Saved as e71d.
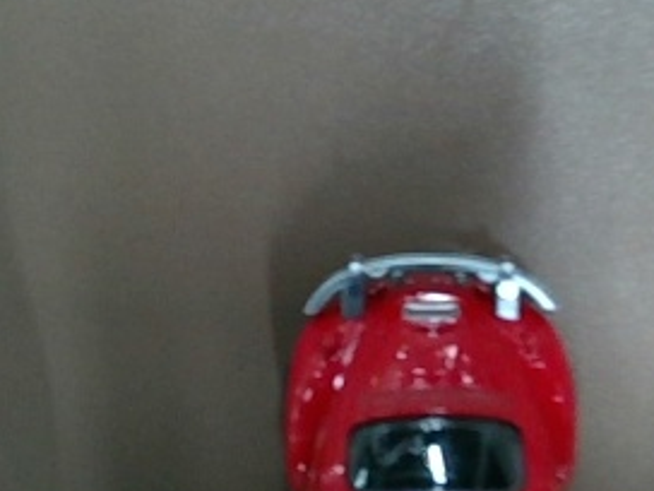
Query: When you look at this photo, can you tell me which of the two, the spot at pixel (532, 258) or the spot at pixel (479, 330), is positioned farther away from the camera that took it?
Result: The spot at pixel (532, 258).
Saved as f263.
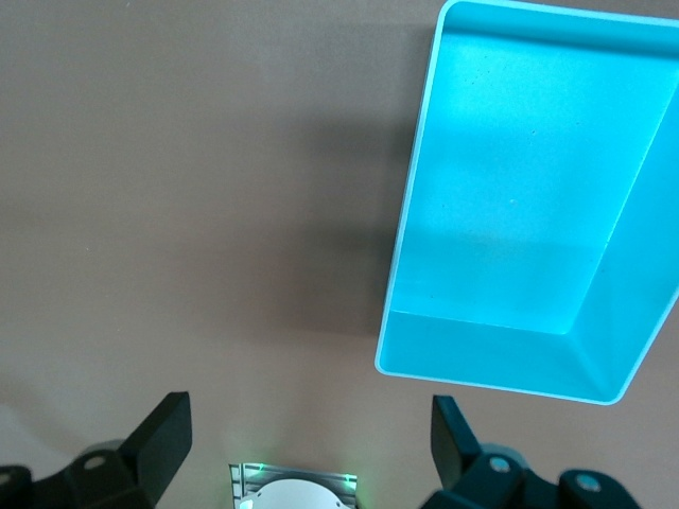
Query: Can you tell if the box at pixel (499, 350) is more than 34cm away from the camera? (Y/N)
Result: Y.
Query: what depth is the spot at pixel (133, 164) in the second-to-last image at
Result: 16cm.
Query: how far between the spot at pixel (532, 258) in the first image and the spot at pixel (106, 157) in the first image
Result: 7cm.
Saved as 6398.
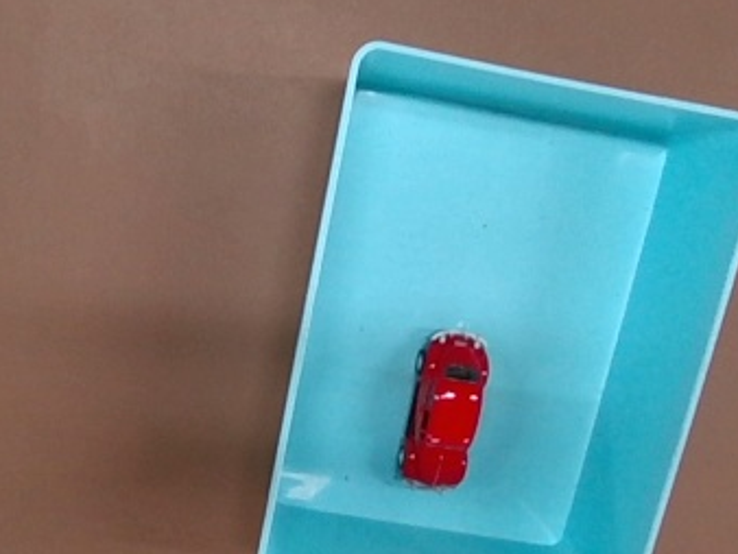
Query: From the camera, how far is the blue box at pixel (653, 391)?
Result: 56cm.
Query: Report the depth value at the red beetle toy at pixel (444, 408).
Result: 56cm.
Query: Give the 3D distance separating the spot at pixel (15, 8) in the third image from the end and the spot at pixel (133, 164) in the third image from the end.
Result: 3cm.
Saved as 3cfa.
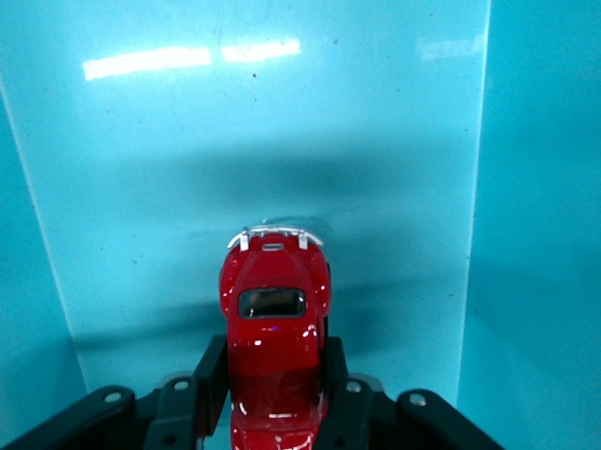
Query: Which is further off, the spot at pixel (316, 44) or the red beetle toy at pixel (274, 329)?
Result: The spot at pixel (316, 44).
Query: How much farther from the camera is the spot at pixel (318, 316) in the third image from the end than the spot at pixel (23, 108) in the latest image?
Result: 34cm.
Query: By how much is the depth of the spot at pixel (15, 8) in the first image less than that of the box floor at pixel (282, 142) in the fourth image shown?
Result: 2cm.
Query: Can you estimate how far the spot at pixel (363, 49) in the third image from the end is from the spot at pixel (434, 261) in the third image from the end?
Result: 23cm.
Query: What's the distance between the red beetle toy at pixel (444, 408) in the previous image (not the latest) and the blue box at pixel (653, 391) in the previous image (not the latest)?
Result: 13cm.
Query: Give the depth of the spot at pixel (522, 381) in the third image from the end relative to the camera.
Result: 41cm.
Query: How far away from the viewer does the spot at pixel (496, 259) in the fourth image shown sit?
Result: 18cm.
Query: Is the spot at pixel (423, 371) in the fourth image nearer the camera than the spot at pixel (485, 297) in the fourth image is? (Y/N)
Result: N.
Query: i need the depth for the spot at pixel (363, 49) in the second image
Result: 37cm.
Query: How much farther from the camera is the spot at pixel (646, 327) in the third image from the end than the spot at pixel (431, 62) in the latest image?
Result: 20cm.
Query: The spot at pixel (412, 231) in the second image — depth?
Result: 45cm.
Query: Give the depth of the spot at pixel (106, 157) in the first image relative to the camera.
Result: 16cm.
